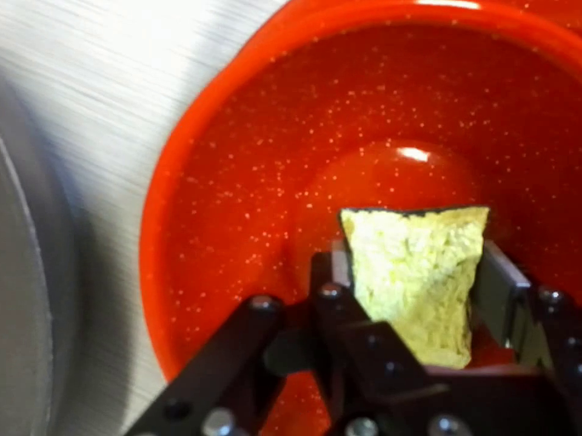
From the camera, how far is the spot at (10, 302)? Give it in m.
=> 0.246 metres.
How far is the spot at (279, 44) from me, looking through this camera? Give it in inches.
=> 4.7 inches.
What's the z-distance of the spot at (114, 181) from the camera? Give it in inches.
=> 8.6 inches.
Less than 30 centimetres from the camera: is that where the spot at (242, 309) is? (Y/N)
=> Y.
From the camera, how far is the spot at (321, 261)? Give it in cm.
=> 15.0 centimetres.
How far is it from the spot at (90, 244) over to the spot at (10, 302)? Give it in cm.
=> 6.1 centimetres.
